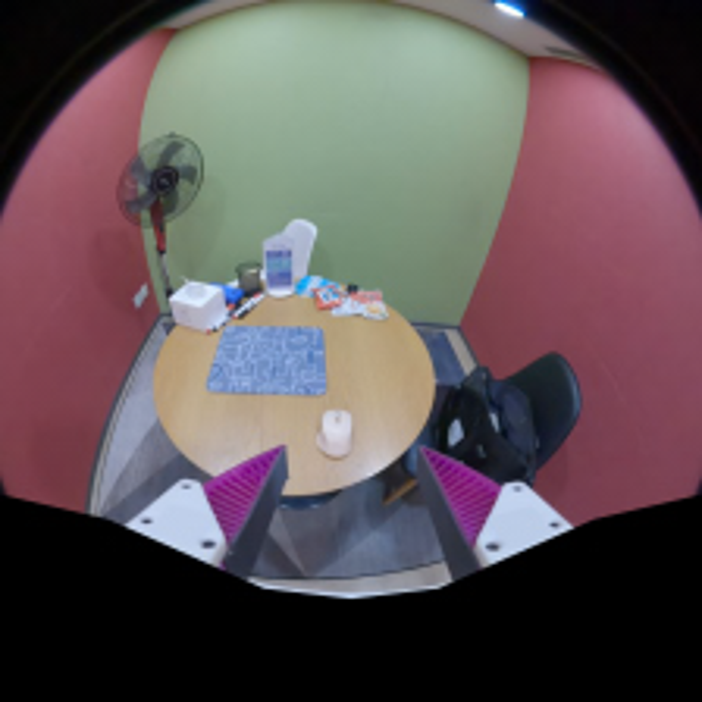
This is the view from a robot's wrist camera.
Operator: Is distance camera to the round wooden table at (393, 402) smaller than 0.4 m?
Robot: No.
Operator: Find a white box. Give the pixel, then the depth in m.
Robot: (202, 302), 0.70 m
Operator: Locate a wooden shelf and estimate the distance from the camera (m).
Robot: I can't tell, because I don't see any wooden shelf.
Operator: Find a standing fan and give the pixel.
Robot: (161, 183)
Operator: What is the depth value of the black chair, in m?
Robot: 0.73 m.
